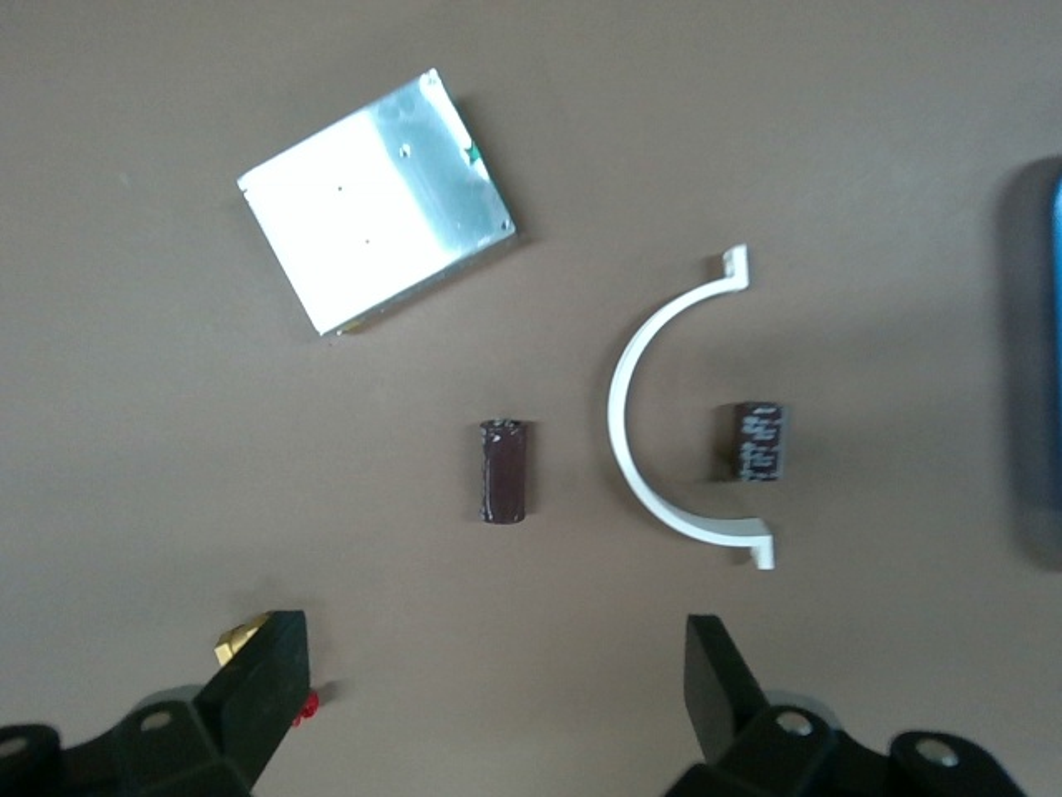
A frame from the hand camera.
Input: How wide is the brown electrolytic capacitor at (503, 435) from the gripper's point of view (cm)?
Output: Close to 2.6 centimeters.
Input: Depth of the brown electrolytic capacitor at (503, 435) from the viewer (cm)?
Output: Its depth is about 39.6 centimeters.
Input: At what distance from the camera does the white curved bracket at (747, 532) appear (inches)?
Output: Maybe 16.0 inches.
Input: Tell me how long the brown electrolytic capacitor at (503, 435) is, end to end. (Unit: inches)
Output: It's about 2.6 inches long.
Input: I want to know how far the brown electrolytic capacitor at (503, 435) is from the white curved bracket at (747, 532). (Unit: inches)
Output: I get 6.5 inches.
